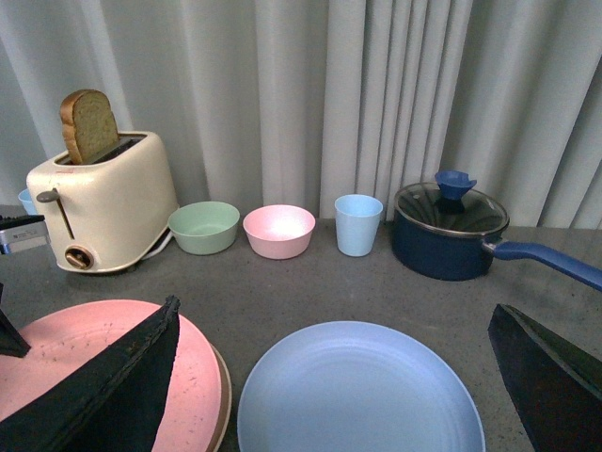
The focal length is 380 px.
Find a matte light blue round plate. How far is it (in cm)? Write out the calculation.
Pixel: (350, 386)
Opposite edges: (245, 386), (464, 386)
Apparent size = 464 - 245 = 219 px
Physical size ≈ 21.3 cm
Distance = focal length × physical size / apparent size = 380 × 21.3 / 219 = 37.0 cm
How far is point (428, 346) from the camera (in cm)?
44.1
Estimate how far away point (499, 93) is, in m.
0.57
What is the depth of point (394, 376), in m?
0.39
